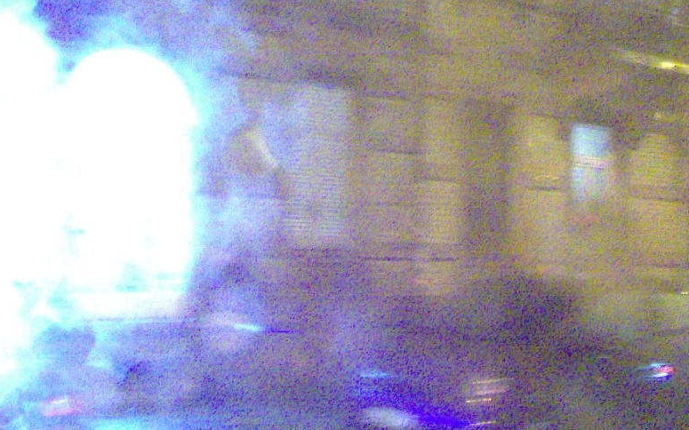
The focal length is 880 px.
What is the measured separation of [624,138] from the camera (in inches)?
617

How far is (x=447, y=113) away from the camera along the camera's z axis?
1289 cm

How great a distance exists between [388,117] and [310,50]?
153 cm

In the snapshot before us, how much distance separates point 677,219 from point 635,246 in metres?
1.39

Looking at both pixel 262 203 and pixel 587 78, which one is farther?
pixel 587 78

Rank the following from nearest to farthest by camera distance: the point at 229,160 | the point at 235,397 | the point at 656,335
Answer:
the point at 656,335
the point at 235,397
the point at 229,160

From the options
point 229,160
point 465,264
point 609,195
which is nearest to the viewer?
point 229,160

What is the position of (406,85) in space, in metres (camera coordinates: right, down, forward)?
(0.76, -1.66, 12.26)

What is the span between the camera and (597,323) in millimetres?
6769

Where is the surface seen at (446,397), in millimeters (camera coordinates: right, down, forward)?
(677, 1221, 6318)

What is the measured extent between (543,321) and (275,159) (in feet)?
15.6

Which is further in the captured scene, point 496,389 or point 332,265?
point 332,265

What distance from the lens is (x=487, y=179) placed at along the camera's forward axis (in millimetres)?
13812

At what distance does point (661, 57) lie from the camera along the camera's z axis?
14.8 metres

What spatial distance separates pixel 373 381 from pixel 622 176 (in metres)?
10.1

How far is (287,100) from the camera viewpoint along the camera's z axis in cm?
1135

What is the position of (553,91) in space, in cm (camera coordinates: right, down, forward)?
(306, -178, 1442)

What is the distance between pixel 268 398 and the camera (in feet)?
29.0

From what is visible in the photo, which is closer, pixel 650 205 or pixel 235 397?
pixel 235 397

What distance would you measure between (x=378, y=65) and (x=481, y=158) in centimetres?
243

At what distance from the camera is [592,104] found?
15.1m

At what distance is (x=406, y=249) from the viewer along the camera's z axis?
12.3 metres

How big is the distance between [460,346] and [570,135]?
39.5 feet
